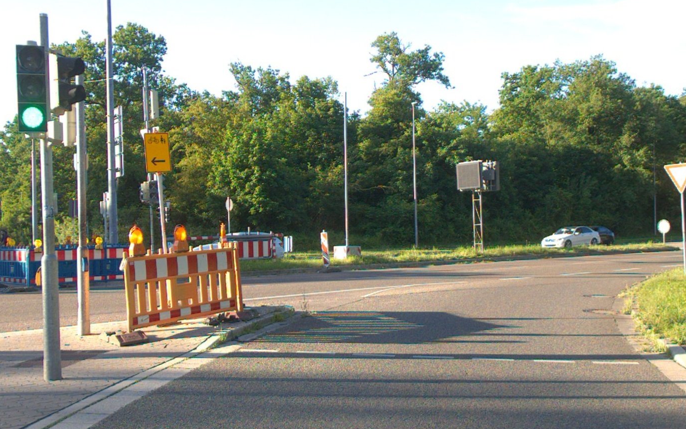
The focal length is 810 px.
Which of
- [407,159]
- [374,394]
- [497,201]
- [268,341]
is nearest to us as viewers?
[374,394]

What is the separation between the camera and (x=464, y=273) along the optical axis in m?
25.2

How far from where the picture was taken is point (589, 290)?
18.6 metres

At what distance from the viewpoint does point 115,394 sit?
23.6 feet

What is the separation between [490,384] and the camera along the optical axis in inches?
309

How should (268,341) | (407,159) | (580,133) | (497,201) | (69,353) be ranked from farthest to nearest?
(580,133), (497,201), (407,159), (268,341), (69,353)

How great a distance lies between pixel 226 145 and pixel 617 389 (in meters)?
50.4

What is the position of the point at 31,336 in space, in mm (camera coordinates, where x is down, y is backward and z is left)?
(1628, -11144, 4355)

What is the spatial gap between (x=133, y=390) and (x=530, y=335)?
593 cm

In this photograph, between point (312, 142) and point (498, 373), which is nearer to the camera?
point (498, 373)

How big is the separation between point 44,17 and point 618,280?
1752 centimetres

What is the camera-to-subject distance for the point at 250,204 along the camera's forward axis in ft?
180

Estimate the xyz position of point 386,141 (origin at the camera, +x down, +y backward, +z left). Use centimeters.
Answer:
(-587, -6828, -367)

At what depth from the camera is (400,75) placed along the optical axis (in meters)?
79.9

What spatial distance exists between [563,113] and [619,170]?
7165 mm

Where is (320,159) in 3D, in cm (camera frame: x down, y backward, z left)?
(-437, -6746, 184)

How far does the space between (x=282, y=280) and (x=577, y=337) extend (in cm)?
1274

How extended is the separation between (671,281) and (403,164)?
147 feet

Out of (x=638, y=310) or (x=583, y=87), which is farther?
(x=583, y=87)

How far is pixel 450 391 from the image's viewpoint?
7.51 m

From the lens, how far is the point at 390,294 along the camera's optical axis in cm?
1746

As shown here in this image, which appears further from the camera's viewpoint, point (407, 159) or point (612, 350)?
point (407, 159)

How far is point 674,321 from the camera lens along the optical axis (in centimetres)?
1169
